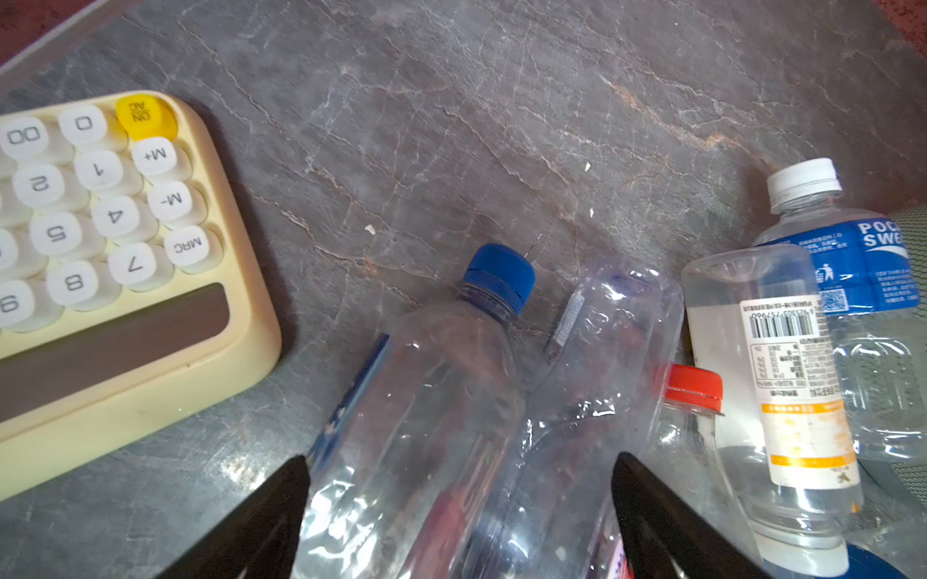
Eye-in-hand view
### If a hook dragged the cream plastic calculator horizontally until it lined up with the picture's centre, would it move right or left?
Right

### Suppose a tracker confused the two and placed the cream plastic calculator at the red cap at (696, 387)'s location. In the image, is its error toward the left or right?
Right

